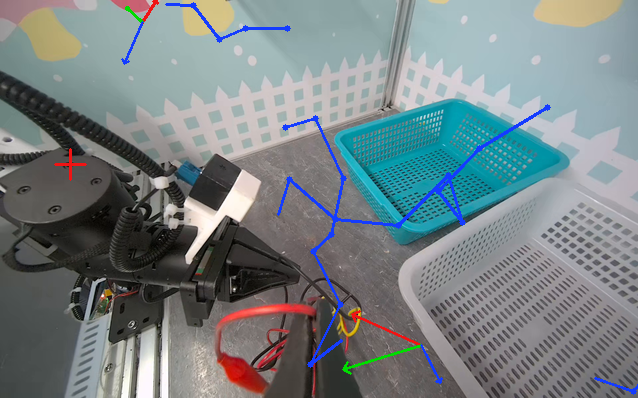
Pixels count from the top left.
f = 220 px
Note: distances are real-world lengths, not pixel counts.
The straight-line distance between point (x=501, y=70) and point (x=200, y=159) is 76.9 cm.
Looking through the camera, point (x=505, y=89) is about 48.3 cm away.
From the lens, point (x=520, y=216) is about 36.2 cm away.
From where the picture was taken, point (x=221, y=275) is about 20.9 cm away.
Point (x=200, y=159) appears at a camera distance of 65.1 cm.
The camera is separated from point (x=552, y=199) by 36.4 cm.
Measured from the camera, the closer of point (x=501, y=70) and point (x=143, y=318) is point (x=143, y=318).
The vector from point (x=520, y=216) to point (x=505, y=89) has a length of 28.5 cm.
